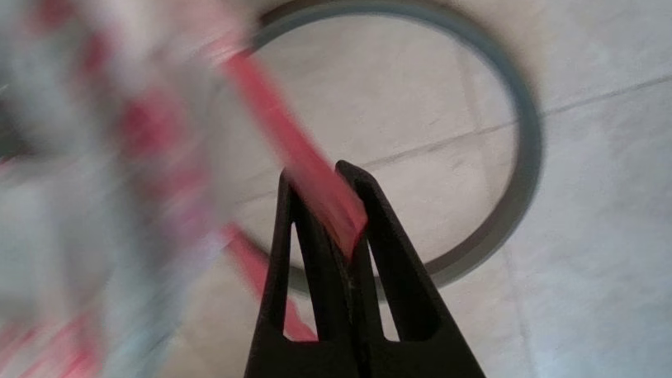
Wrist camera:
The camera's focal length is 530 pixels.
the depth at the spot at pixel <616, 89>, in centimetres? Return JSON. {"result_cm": 37.7}
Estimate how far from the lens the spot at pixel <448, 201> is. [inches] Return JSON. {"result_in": 16.9}
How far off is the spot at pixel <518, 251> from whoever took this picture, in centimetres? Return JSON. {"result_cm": 45.6}
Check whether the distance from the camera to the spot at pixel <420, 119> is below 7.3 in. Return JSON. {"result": false}
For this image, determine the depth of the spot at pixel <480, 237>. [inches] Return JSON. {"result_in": 17.6}
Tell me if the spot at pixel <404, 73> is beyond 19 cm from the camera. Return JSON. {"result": true}
